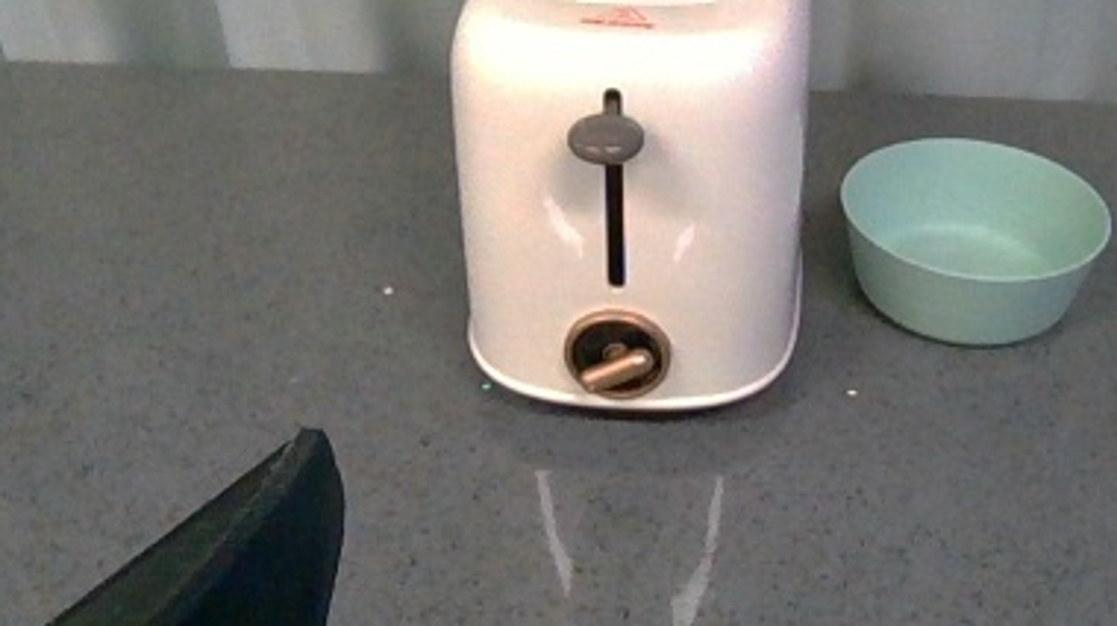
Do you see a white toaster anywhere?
Yes
